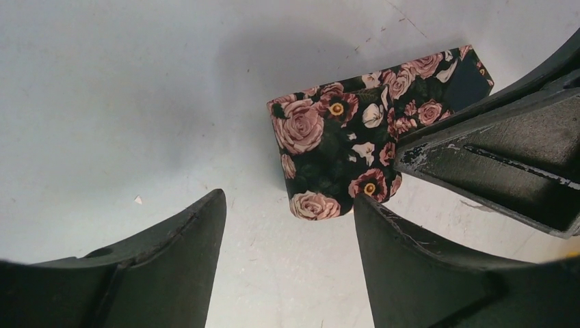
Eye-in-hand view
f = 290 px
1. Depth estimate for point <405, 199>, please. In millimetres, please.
248 millimetres
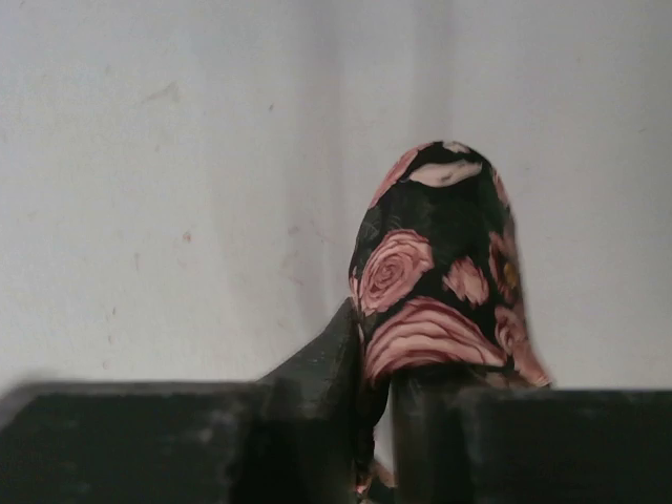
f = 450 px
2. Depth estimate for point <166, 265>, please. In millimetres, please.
248 millimetres
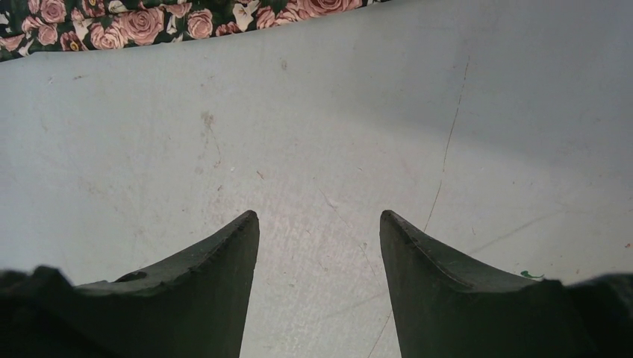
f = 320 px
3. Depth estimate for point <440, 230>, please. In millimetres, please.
208 millimetres
